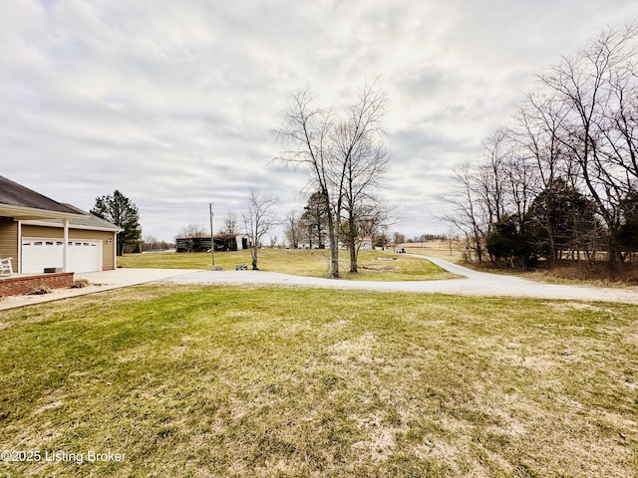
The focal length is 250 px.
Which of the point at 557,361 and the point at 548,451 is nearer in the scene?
the point at 548,451

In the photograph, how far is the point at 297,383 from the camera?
3.01m

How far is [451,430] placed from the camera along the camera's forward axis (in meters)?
2.23

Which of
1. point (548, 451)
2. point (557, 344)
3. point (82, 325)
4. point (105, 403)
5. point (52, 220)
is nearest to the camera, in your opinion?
point (548, 451)

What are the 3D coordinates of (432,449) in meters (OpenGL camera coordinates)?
(0.90, -1.68, -2.02)

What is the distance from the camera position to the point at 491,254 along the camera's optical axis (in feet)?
67.6

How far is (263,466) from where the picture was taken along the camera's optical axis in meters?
1.87

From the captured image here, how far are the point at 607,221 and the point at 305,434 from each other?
59.5 ft

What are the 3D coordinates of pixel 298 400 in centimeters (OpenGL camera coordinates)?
(-22, -173, -269)

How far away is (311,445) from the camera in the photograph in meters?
2.07

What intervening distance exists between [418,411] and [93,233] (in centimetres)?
2201

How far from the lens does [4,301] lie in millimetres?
7527

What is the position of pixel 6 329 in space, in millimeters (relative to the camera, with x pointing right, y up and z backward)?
(-6002, -1733, -4852)

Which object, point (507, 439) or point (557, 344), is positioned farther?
point (557, 344)

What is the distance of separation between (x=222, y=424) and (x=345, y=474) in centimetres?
119

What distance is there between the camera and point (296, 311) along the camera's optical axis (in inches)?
243

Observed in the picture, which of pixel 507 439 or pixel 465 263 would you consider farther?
pixel 465 263

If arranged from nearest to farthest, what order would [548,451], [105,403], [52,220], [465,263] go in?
[548,451] < [105,403] < [52,220] < [465,263]

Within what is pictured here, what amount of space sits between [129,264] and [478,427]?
3104cm

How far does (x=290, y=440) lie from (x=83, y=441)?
5.66 feet

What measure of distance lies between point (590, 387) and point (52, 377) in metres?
6.34

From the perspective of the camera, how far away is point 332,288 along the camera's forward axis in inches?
395

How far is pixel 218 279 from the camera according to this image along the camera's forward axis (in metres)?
12.9
